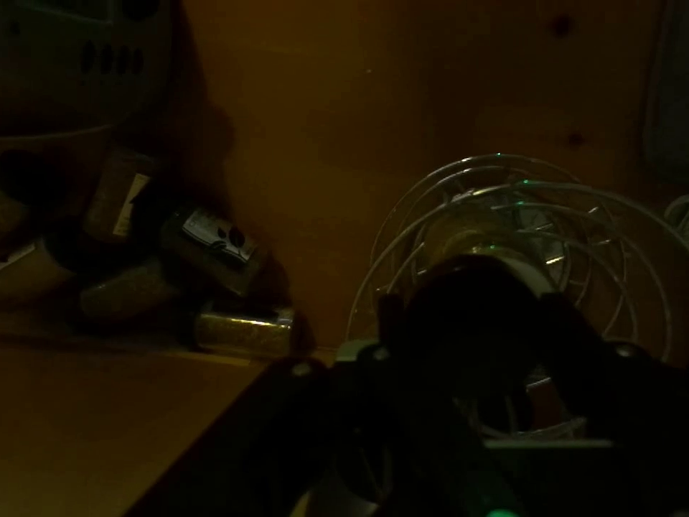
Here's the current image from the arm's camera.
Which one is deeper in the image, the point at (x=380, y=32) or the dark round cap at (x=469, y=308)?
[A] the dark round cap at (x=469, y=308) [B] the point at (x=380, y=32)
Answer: [B]
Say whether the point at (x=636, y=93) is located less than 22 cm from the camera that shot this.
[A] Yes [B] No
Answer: [B]
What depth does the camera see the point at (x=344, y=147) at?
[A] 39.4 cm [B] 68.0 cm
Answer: [A]
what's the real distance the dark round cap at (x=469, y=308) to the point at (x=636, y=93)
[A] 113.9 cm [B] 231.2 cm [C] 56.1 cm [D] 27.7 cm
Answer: [D]
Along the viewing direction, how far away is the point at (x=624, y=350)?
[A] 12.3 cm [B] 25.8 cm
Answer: [A]
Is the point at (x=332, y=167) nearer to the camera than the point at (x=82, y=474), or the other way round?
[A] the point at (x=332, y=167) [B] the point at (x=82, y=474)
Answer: [B]
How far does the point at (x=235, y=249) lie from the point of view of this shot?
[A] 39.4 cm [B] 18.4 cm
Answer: [A]
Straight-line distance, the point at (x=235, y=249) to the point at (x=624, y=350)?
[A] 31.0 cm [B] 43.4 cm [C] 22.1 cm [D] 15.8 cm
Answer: [A]
